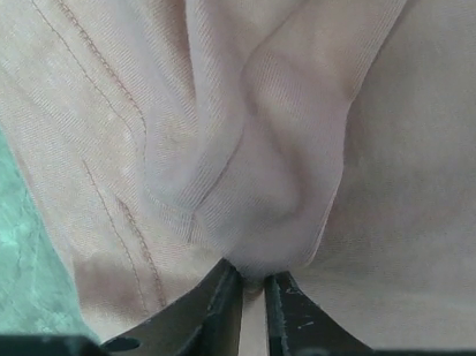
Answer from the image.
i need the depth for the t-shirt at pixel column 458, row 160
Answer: Approximately 134 millimetres.
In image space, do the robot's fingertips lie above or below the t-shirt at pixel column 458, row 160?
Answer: In the picture, the robot's fingertips are below the t-shirt at pixel column 458, row 160.
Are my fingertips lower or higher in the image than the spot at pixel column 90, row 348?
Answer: The fingertips are higher in the image.
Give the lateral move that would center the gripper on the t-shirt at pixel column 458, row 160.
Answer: It's 61 millimetres to the right.
